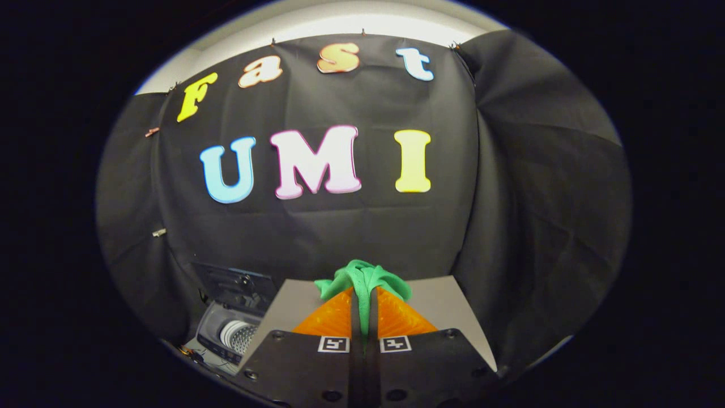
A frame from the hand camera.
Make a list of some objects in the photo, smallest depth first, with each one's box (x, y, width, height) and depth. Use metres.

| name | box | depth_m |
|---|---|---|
| blue letter U | [199, 137, 56, 67] | 0.666 |
| yellow letter I | [394, 130, 37, 63] | 0.724 |

